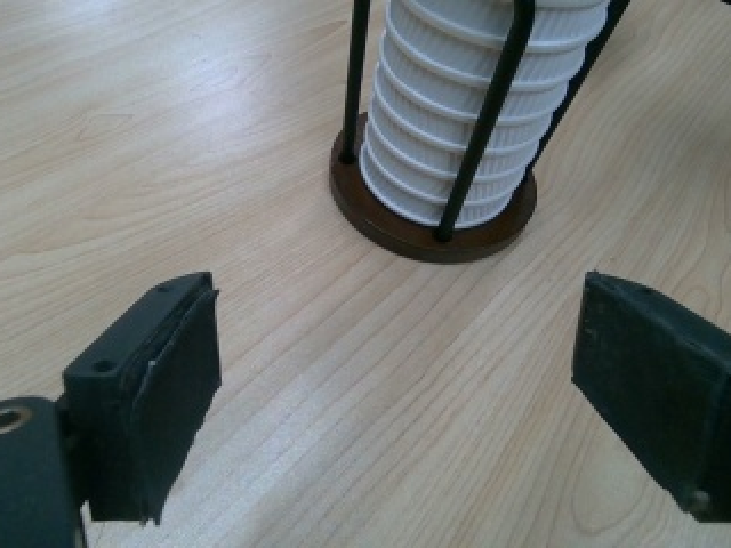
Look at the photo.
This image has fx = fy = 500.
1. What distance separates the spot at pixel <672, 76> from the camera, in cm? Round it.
37 cm
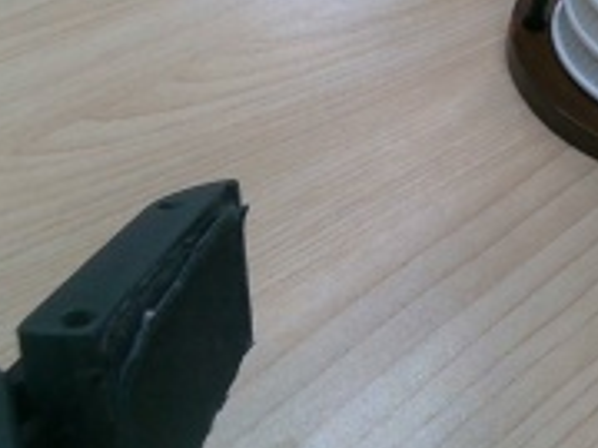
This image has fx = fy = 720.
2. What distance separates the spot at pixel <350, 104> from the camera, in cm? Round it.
24 cm
